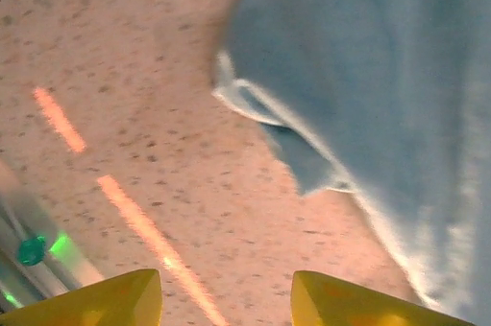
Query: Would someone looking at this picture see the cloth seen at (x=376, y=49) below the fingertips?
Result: no
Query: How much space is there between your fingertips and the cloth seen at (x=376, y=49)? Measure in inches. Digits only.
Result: 5
